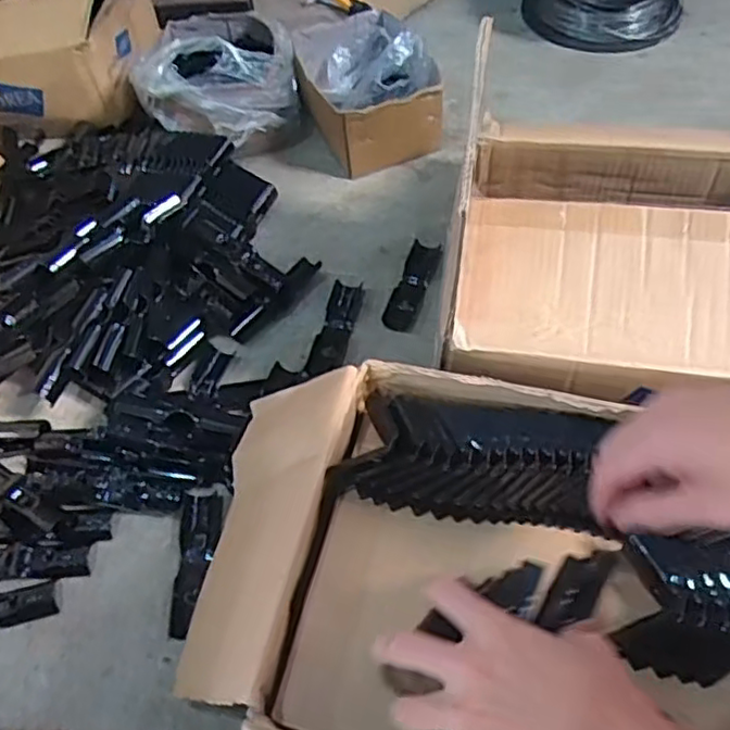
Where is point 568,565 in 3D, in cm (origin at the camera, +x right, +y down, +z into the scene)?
(13.3, 13.1, 46.0)

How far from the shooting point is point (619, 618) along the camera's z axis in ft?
1.629

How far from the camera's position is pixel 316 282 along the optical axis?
0.797 metres

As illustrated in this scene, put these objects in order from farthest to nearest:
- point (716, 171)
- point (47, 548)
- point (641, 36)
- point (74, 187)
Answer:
point (641, 36), point (74, 187), point (716, 171), point (47, 548)

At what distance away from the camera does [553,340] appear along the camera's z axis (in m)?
0.566

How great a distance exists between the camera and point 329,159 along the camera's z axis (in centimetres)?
92.6

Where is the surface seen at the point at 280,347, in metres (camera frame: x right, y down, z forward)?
(-0.090, -0.019, 0.755)

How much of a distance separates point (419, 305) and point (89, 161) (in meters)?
0.464

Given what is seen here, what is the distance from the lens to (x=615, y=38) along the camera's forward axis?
103.1 cm

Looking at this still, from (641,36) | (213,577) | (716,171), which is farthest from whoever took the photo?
(641,36)

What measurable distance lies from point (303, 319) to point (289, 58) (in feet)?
1.210

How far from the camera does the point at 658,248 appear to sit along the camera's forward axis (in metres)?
0.576

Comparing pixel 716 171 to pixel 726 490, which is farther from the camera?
pixel 716 171

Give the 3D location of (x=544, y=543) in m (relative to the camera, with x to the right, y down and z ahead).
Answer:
(0.137, 0.136, 0.536)

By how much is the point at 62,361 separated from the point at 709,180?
67.7cm

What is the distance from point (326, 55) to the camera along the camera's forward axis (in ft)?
3.174

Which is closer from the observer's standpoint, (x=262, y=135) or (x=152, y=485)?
(x=152, y=485)

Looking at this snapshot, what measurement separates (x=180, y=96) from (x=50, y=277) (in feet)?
0.971

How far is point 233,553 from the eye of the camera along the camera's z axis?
553 millimetres

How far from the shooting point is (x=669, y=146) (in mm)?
715

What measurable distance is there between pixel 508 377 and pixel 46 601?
0.444 metres

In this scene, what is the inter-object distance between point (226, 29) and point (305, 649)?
0.859 m

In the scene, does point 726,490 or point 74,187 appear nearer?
point 726,490
